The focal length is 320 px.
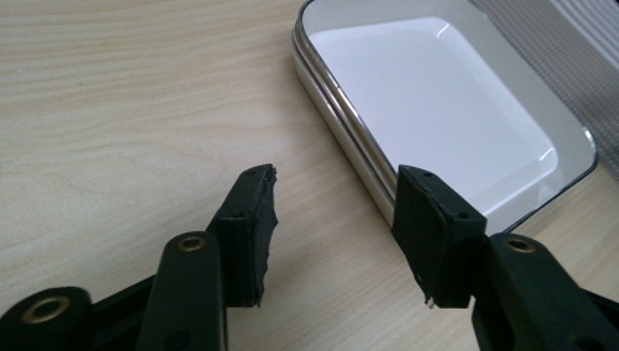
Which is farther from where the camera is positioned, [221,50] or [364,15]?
[364,15]

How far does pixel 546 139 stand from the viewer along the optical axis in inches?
8.12

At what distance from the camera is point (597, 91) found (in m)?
0.29

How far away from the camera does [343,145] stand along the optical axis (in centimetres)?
16.0

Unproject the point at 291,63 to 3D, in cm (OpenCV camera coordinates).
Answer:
(-1.0, -6.7, 19.0)

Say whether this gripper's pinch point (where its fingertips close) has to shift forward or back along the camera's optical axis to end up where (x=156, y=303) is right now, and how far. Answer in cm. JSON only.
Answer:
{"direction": "back", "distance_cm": 6.3}

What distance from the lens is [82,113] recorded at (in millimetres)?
135

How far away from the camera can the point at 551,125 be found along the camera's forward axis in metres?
0.20

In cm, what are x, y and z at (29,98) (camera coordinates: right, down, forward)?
(-11.6, -3.2, 13.1)

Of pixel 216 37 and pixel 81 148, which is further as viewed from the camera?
pixel 216 37

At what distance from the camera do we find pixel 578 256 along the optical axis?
0.19 m

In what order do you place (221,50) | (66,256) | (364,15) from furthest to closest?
1. (364,15)
2. (221,50)
3. (66,256)

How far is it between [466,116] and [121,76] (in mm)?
201

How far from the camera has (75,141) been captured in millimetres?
129

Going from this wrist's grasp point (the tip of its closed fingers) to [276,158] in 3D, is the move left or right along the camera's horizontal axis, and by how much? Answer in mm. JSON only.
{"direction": "left", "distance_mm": 26}

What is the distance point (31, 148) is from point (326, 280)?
129 mm

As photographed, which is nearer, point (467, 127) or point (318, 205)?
point (318, 205)

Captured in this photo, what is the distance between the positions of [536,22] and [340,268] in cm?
34.1

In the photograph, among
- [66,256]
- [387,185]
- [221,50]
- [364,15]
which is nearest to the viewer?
[66,256]

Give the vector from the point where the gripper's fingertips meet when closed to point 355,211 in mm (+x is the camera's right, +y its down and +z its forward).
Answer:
(13, 11, 45)

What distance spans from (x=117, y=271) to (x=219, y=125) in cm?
7.7

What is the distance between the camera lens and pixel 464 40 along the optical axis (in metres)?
0.23

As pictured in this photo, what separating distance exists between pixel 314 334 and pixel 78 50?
0.544ft

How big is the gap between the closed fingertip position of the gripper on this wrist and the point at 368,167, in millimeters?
41

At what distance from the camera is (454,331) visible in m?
0.14

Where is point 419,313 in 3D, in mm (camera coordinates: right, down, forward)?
(50, 62, 140)

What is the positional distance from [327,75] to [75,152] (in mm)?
113
